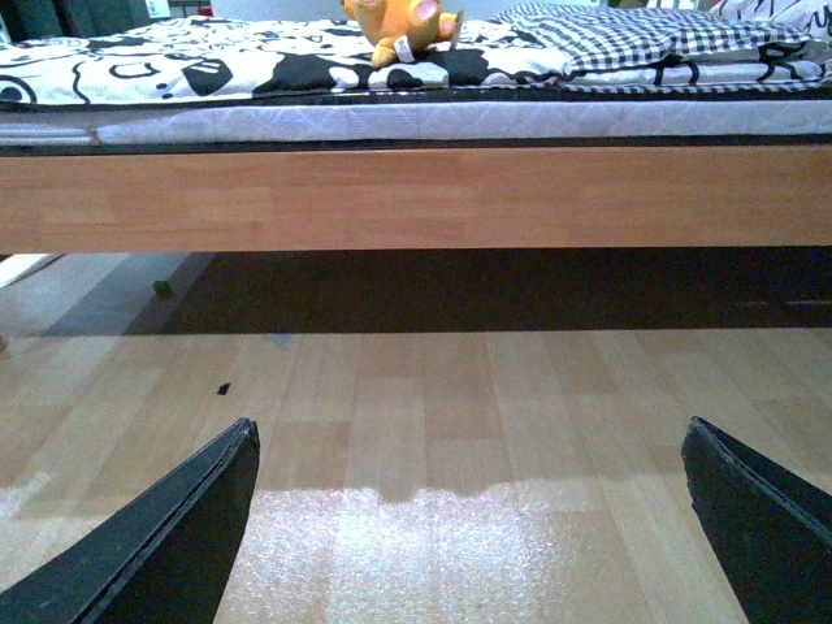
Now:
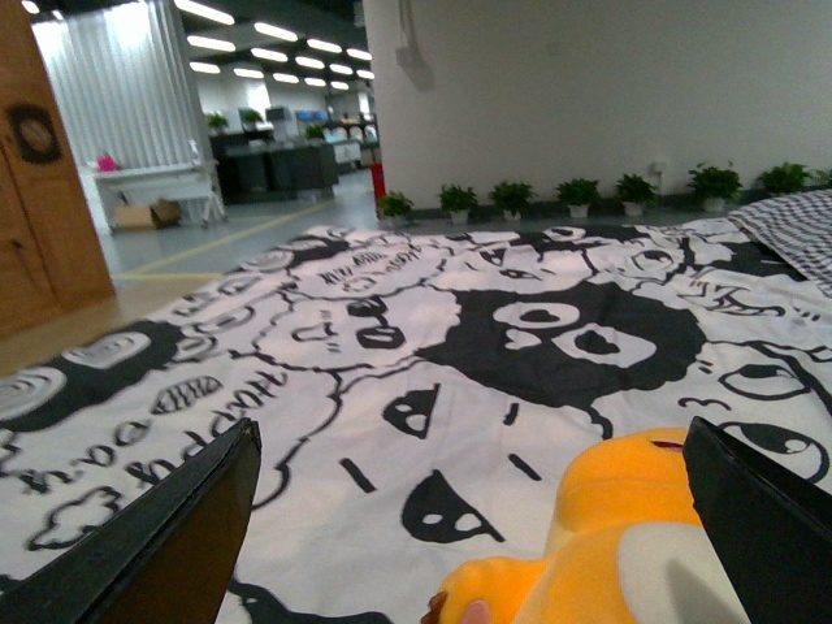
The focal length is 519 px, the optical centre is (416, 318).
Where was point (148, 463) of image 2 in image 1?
out of view
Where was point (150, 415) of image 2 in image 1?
out of view
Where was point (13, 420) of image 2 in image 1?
out of view
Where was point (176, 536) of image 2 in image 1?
on the gripper
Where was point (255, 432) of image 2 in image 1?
on the gripper
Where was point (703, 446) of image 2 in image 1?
on the gripper
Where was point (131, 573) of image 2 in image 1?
on the gripper
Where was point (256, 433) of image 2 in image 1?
on the gripper
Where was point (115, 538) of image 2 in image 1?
on the gripper
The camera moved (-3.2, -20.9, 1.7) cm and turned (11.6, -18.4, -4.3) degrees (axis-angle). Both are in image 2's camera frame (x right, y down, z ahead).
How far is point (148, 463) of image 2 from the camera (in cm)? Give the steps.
Same point in image 1: out of view, so can't triangulate
Estimated depth ~ 49.3 cm
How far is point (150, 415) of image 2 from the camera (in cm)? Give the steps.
Same point in image 1: out of view, so can't triangulate
Estimated depth ~ 58.2 cm
